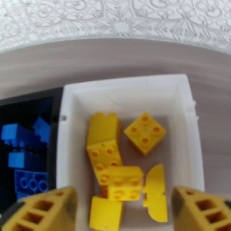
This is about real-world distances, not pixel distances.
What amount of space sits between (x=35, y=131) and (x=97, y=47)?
0.183 meters

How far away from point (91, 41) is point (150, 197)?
0.281 metres

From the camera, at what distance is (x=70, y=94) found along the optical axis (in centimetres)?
14.9

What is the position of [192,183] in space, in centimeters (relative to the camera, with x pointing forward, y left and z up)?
(10.3, -5.9, -5.3)

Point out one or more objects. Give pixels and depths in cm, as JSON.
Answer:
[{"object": "white bin", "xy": [127, 82], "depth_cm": 14.4}]

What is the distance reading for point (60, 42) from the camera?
0.304 metres

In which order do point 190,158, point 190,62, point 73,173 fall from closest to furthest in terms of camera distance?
point 190,158 → point 73,173 → point 190,62

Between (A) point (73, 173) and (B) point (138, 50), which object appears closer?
(A) point (73, 173)

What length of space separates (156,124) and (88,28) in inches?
10.34

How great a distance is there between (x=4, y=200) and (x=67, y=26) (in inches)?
13.79

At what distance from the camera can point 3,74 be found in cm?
32.0

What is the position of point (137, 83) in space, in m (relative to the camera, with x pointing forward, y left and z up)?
(0.142, -0.020, 0.029)

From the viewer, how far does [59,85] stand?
0.843 ft

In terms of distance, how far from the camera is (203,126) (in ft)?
0.618

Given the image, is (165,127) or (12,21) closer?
(165,127)

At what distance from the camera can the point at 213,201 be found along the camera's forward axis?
0.061 metres

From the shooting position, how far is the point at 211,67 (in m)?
0.218

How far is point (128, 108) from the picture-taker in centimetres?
18.1
